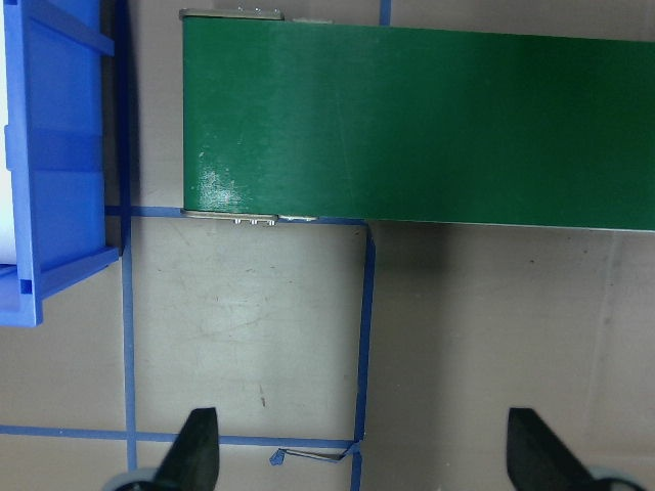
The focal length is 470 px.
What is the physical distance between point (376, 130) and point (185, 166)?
0.157 meters

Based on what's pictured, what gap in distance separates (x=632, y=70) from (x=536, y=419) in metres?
0.355

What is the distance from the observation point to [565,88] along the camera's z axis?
377mm

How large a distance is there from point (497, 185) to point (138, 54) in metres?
0.342

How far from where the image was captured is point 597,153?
1.262 ft

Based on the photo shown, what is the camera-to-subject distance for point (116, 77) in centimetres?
44.0

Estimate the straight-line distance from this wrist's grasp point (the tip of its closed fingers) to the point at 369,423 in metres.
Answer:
0.364

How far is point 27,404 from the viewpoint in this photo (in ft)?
1.624

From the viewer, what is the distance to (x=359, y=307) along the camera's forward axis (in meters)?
0.479

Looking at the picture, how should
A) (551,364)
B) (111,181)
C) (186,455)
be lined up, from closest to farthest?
1. (186,455)
2. (111,181)
3. (551,364)

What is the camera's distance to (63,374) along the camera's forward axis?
0.490m

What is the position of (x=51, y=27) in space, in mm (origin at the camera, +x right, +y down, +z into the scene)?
(-200, -159, 339)

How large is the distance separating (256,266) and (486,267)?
0.229m

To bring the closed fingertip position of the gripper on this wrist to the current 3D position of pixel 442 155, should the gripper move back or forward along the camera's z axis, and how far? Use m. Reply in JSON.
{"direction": "forward", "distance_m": 0.224}

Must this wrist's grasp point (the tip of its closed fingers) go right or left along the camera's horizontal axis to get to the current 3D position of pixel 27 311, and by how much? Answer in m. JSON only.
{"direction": "left", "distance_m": 0.225}

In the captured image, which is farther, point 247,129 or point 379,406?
point 379,406

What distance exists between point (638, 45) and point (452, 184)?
0.587 ft

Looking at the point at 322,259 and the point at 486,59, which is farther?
the point at 322,259

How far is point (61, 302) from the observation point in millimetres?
476

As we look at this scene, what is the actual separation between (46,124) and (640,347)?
58.0 centimetres

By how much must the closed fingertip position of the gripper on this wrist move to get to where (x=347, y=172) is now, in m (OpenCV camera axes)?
(0.002, -0.119, 0.226)

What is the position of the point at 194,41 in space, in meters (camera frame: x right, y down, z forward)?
(-0.105, -0.161, 0.370)

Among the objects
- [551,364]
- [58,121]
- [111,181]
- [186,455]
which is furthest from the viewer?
[551,364]

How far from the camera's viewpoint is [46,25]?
1.091 feet

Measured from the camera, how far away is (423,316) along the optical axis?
0.480 meters

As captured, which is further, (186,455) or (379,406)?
(379,406)

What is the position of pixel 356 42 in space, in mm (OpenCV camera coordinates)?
(21, -160, 371)
